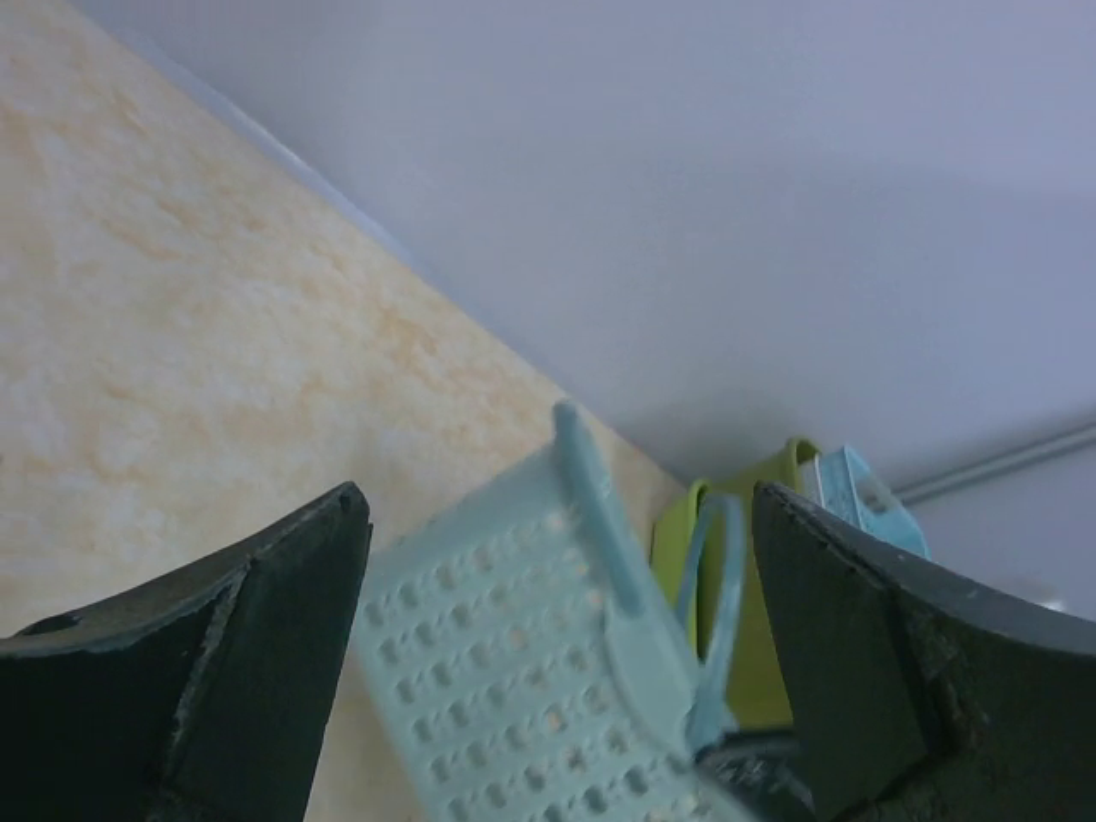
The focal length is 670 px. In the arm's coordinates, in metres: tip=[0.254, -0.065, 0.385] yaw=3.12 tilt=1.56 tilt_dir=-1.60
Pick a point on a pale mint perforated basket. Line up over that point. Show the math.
Pale mint perforated basket: at (542, 692)
Spot straight below the gripper: (36, 752)
Gap right in the image ≈ 0.162 m
Gap up in the image ≈ 0.026 m
Image right, in the arm's axes = (cos(yaw), sin(yaw)) = (cos(3.12), sin(3.12)) = (-1.000, 0.022)
Image up, in the arm's axes = (-sin(yaw), cos(yaw)) = (-0.022, -1.000)
Move = gap right × image right + gap up × image up = 0.162 × (-1.000, 0.022) + 0.026 × (-0.022, -1.000) = (-0.163, -0.022) m
New position = tip + move = (0.254, -0.065) + (-0.163, -0.022) = (0.091, -0.087) m
Length of the move = √((-0.163)² + (-0.022)²) = 0.164 m
Lined up already (within 0.02 m)? 0.164 ≥ 0.02, so no
